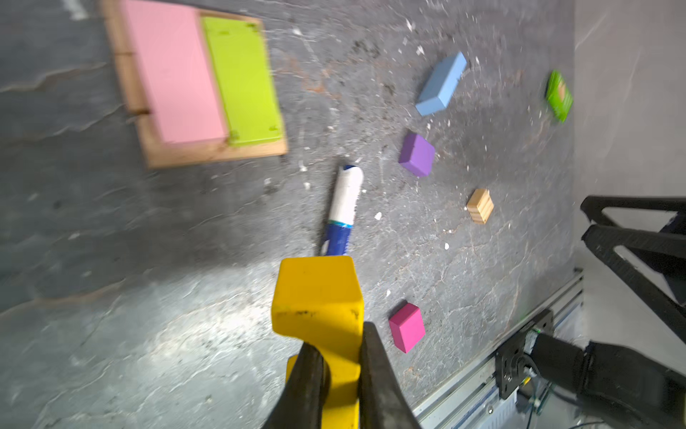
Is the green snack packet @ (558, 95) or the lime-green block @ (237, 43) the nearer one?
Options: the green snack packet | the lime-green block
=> the lime-green block
